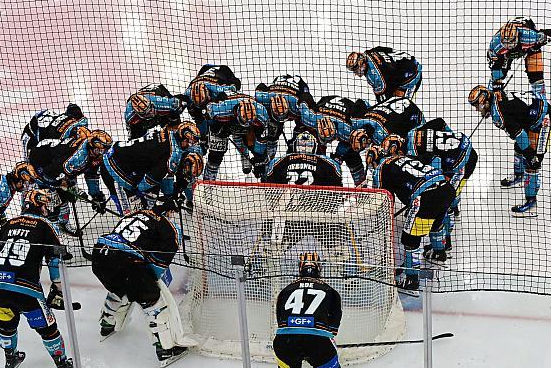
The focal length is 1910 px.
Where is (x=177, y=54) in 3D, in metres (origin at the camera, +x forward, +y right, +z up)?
(21.13, -1.09, 1.44)

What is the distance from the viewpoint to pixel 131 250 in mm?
11007

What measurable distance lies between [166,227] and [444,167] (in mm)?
2692

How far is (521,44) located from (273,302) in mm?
5200

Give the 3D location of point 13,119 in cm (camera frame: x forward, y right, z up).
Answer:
(1924, -264, 65)

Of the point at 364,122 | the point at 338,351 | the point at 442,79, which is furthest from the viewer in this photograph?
the point at 442,79

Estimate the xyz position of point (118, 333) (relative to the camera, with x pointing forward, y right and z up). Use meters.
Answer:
(12.41, -1.02, -0.97)

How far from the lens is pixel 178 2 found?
2300 centimetres

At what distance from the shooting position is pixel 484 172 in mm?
16072

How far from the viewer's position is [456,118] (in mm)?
18208

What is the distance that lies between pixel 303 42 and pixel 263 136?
21.5 ft

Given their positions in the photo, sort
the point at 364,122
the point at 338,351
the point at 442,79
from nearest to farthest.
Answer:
the point at 338,351 < the point at 364,122 < the point at 442,79

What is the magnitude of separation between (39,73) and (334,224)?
9975 millimetres

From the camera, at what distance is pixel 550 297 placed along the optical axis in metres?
12.4

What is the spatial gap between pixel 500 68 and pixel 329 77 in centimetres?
361

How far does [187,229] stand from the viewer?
47.8 feet

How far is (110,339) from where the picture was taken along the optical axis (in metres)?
12.3

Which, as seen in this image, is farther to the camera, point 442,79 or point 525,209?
point 442,79

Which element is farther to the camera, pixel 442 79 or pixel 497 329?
pixel 442 79

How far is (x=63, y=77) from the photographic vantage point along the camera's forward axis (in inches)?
813

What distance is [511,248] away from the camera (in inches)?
550

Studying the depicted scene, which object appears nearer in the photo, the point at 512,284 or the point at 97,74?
the point at 512,284

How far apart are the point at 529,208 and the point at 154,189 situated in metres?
3.16
